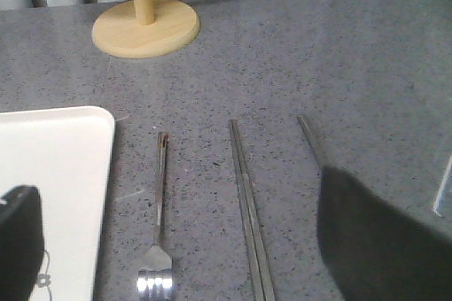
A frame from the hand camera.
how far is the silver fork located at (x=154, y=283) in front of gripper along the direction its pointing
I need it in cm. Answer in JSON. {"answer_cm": 14.8}
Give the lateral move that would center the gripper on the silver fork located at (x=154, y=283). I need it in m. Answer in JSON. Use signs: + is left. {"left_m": 0.018}
